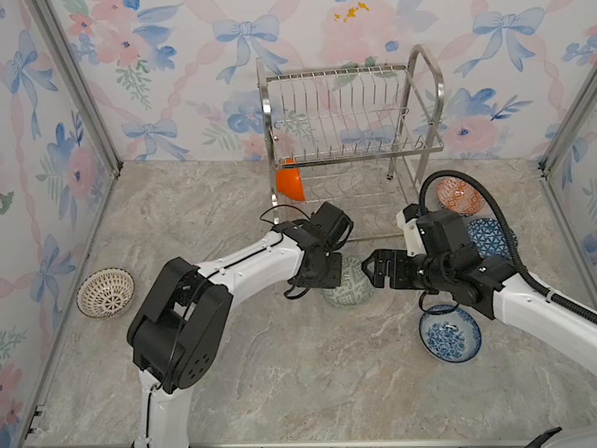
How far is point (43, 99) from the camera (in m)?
0.930
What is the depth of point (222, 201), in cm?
115.1
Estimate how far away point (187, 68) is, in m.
1.042
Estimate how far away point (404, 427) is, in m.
0.822
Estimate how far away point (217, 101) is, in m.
1.108
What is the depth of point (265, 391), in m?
0.857
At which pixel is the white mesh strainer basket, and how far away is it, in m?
(104, 292), 0.967 m
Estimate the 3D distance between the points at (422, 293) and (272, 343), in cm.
33.6
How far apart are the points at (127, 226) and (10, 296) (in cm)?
31.6
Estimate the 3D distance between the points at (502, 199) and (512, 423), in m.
0.541
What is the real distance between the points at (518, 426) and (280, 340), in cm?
46.4
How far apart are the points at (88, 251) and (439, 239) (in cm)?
85.7
